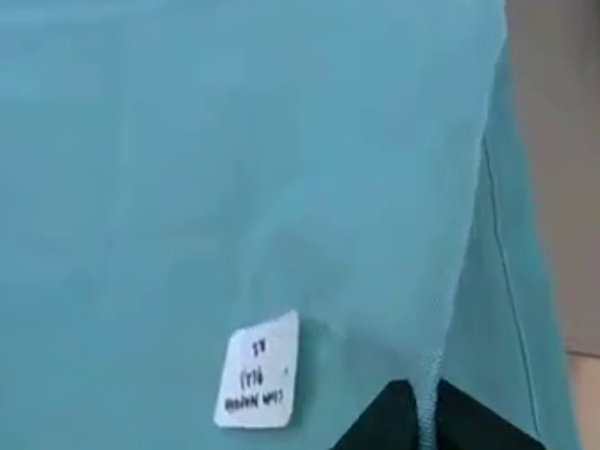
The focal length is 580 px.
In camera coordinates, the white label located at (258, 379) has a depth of 0.209 m.
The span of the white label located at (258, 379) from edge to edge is 0.027 m.
